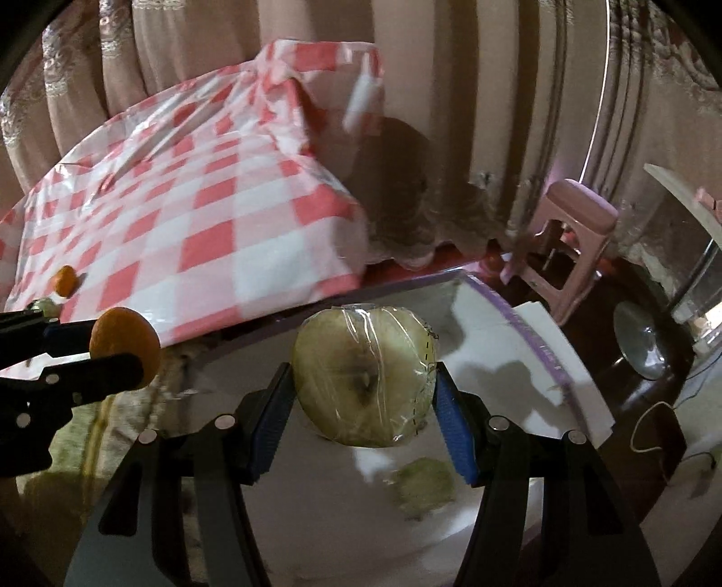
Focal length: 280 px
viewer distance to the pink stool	678 mm
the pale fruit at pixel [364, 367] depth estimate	108 mm
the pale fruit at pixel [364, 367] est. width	57 mm
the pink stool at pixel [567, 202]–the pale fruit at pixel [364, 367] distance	936 mm
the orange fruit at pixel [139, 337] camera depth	106 mm
